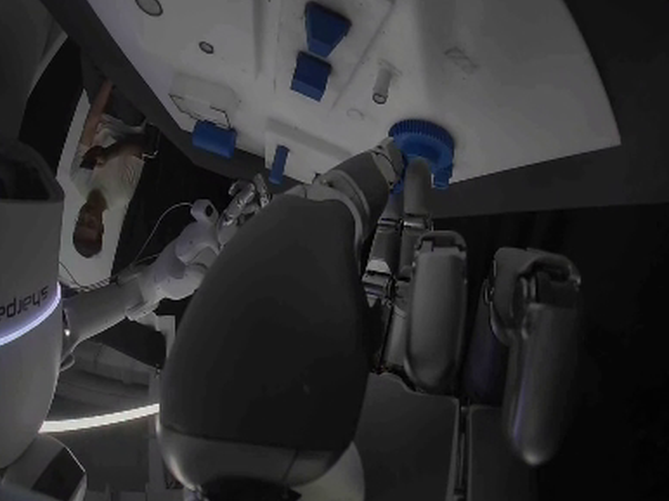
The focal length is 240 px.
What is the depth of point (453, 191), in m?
0.243
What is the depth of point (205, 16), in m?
0.102
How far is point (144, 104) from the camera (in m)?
0.280
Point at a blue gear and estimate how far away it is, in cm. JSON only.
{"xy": [416, 137], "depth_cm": 15.8}
